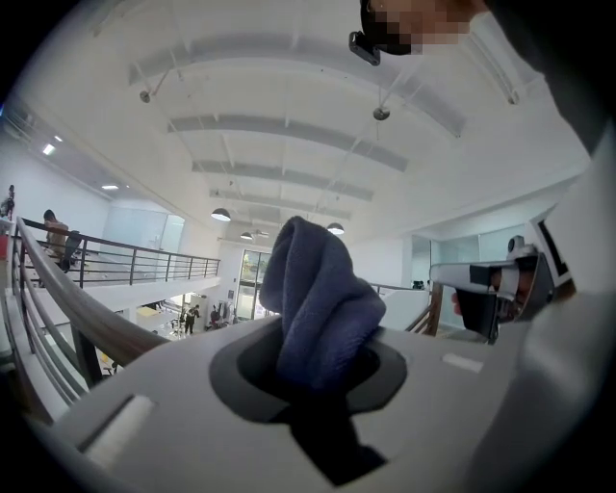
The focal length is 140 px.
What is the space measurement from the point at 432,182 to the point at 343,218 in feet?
9.718

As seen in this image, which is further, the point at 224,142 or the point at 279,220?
the point at 279,220

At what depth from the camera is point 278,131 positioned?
198.1 centimetres

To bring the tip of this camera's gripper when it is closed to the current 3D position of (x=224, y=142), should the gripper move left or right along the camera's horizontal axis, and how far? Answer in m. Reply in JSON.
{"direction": "left", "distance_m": 1.650}

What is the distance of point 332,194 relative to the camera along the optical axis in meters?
3.736

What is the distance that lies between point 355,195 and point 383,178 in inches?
32.10

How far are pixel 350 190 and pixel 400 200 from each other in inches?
50.95

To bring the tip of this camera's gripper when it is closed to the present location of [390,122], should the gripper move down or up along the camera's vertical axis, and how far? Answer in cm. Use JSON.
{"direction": "up", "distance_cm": 189.0}

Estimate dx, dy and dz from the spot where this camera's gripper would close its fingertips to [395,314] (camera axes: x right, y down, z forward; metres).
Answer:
(1.062, 0.768, 1.432)

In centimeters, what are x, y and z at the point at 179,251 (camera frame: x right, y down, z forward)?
(-367.9, 12.6, 340.7)

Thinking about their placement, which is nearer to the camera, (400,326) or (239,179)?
(400,326)

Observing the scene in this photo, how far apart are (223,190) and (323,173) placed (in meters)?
3.071

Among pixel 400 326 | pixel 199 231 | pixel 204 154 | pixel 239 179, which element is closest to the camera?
pixel 400 326

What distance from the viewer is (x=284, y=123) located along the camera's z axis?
1.943 m

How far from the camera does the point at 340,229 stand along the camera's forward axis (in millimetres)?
3113

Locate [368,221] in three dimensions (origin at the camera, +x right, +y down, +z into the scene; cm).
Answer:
(161.9, -68.4, 371.4)

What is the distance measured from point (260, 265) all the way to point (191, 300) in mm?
3579

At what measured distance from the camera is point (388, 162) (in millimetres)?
2325

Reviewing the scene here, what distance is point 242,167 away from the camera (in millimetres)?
3047

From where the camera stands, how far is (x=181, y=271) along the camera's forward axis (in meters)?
3.515

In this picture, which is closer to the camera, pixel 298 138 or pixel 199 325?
pixel 298 138

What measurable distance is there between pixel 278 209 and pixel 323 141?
3.165 metres

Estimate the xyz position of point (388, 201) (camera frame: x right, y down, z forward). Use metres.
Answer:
(1.811, -1.028, 2.959)

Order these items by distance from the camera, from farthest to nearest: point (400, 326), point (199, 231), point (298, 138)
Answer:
1. point (199, 231)
2. point (298, 138)
3. point (400, 326)

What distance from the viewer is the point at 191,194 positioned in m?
3.205

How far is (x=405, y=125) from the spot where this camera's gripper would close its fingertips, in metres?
2.757

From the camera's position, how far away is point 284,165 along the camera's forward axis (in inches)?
112.10
